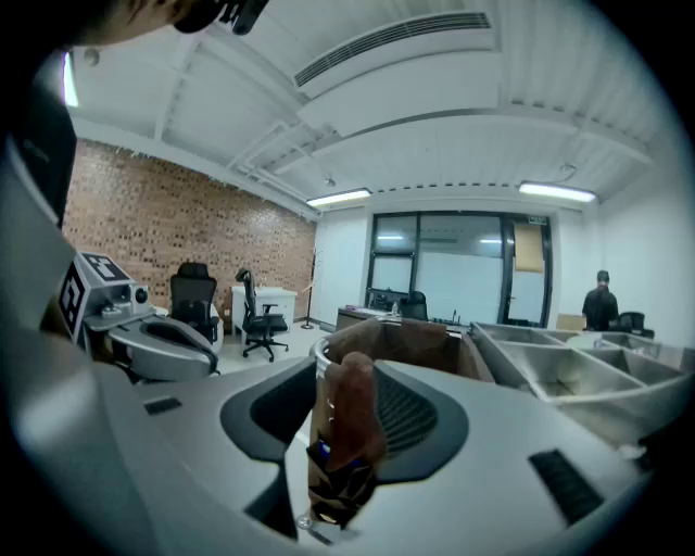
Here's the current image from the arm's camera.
the surface at (447, 302) camera depth (m): 2.71
less depth (the surface at (310, 335) vs the surface at (328, 125)): surface at (328, 125)
the surface at (478, 283) depth value (m): 2.47
